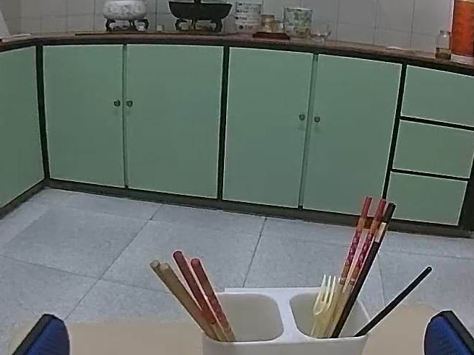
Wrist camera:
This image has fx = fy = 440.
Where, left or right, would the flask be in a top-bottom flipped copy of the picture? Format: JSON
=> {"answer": "right"}
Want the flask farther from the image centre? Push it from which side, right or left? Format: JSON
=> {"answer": "left"}
